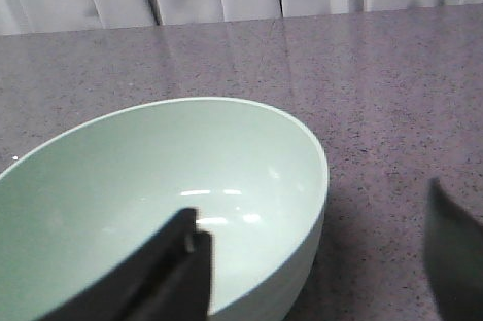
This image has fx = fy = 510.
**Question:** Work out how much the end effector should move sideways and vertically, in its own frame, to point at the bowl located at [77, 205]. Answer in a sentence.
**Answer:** The alignment correction needed for the bowl located at [77, 205] in the gripper's frame is 15.6 centimetres to the left and 11.4 centimetres down.

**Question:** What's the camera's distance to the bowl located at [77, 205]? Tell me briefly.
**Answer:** Depth: 34.1 centimetres.

